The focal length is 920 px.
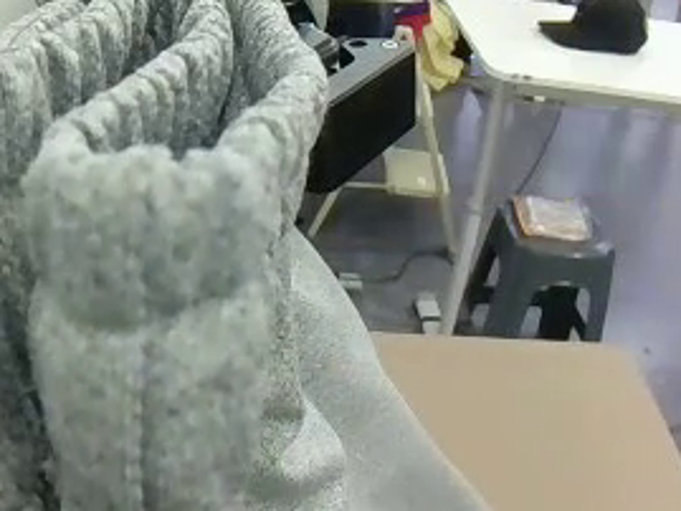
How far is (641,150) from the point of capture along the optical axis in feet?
12.266

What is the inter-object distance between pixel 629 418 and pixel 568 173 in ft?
8.911

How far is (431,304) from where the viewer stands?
97.85 inches

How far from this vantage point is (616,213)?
317.6 centimetres

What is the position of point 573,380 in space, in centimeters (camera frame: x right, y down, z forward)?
(22.5, 11.9, 86.1)

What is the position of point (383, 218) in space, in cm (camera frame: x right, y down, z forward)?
(14.0, -11.7, 296.2)

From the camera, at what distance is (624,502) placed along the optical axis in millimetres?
726

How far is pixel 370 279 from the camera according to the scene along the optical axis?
263.0 centimetres

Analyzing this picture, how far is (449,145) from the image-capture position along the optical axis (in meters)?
3.597

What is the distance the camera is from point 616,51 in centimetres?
188.1

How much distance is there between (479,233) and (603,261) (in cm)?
30.3

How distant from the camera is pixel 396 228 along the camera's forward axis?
290.5 centimetres

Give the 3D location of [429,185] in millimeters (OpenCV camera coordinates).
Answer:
(285, -218, 2921)

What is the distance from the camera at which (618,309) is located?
8.655ft
